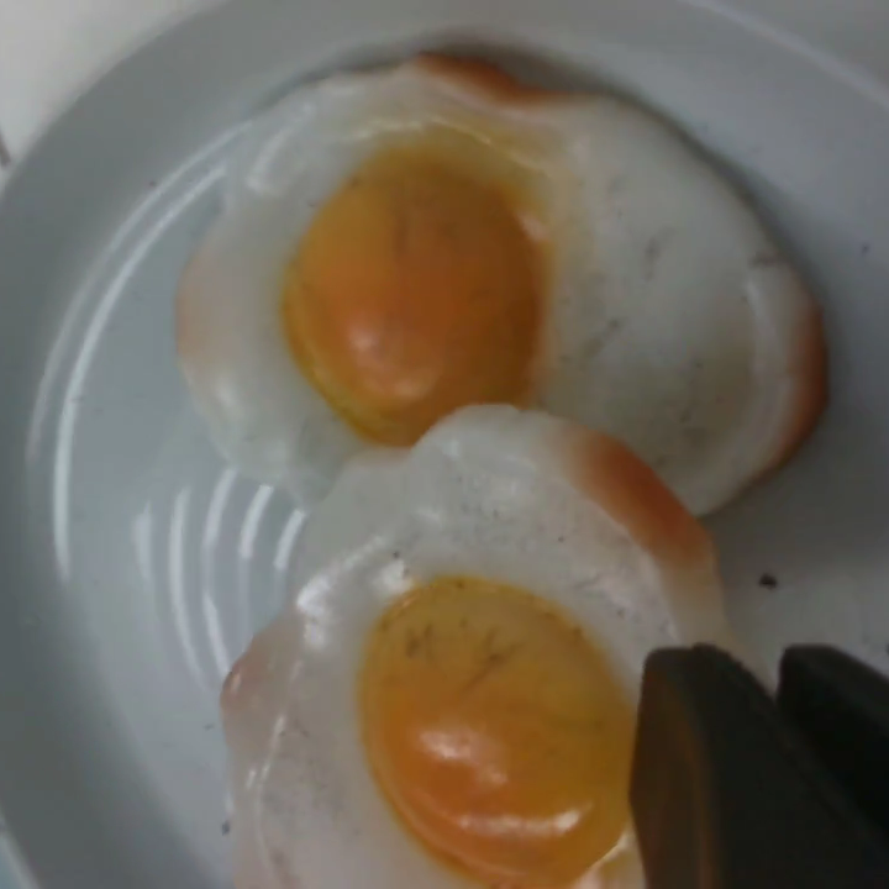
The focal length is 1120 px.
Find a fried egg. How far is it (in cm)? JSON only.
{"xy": [482, 245], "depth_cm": 13.9}
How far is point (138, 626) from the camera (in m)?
0.200
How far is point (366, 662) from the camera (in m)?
0.132
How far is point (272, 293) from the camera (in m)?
0.160
